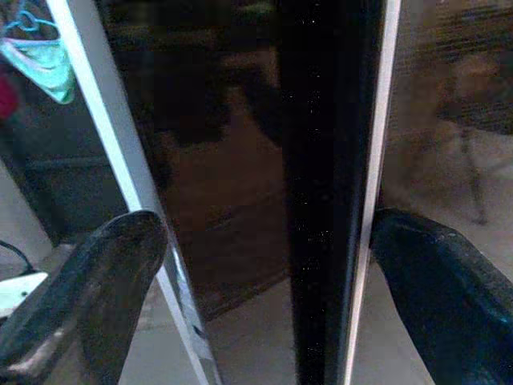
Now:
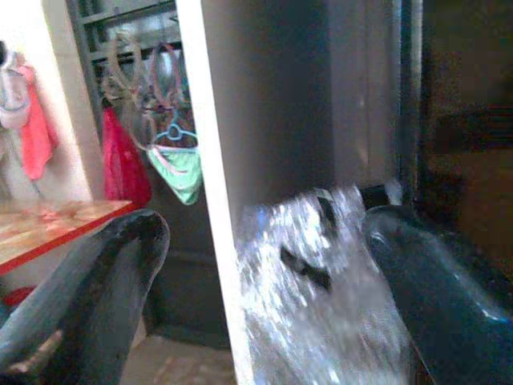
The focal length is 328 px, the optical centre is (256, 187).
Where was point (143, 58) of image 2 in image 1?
out of view
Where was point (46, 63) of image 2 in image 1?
out of view
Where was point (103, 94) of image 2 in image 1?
out of view
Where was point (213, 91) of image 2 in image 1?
out of view
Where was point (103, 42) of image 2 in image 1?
out of view
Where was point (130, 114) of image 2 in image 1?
out of view
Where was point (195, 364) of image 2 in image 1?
hidden
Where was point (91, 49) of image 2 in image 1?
out of view
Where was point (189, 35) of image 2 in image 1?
out of view
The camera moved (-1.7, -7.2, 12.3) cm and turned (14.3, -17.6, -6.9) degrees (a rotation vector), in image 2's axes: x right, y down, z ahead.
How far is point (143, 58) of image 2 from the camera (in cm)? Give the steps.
Match in image 1: out of view, so can't triangulate
Estimated depth: about 84.8 cm
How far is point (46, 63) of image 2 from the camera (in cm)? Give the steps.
Match in image 1: out of view, so can't triangulate
Estimated depth: about 87.2 cm
